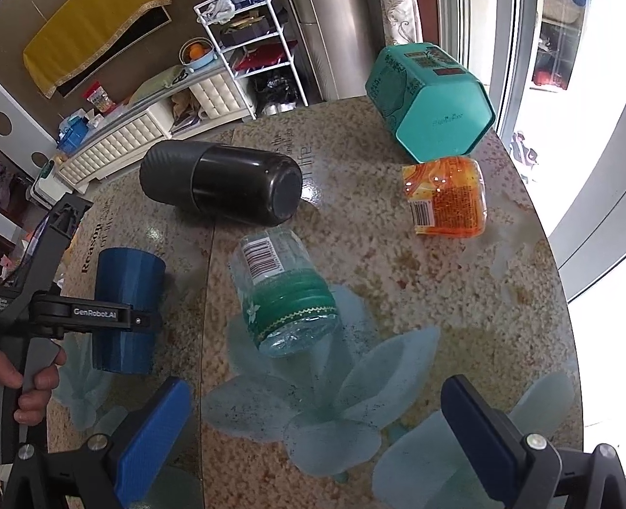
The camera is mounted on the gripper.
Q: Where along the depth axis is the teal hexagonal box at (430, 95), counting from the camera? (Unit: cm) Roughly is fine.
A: Approximately 20cm.
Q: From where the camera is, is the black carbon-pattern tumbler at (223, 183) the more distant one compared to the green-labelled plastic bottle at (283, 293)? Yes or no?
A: yes
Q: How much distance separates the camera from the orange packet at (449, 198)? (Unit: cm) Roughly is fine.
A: About 19cm.
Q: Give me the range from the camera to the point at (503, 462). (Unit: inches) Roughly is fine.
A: The point at (503, 462) sits about 2in away.
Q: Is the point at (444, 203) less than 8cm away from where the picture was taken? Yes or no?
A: no
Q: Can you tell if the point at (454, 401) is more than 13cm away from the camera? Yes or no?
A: no
